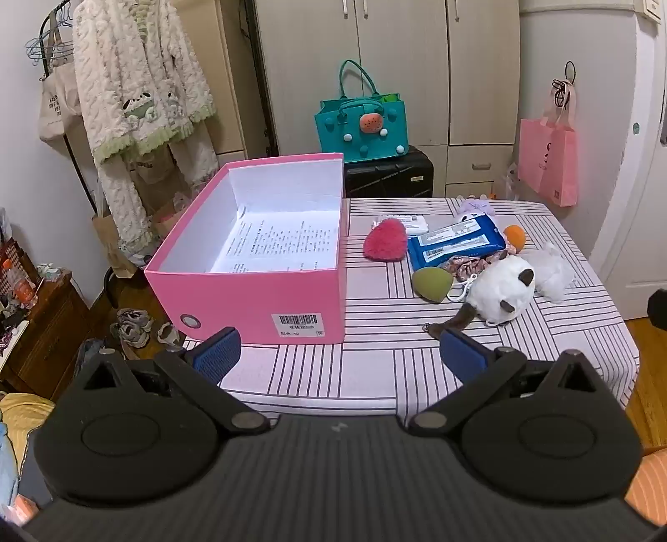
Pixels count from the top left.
[request] depth check: the table at x=334, y=375 beyond the teal bag at x=361, y=125? Answer yes or no.
[reply] No
[request] depth check: the pink box at x=250, y=300 beyond pixel x=352, y=116? Answer yes or no.
[reply] No
[request] depth check: pixel x=530, y=277 beyond pixel x=237, y=53? Answer yes or no.
[reply] No
[request] depth check: pixel x=538, y=334 beyond pixel x=137, y=317? Answer yes or no.
[reply] No
[request] depth check: pixel x=201, y=252 beyond pixel x=309, y=315? Answer yes or no.
[reply] Yes
[request] What's the distance between the teal bag at x=361, y=125 and the pink box at x=250, y=300? (Unit: cm)
[reply] 77.6cm
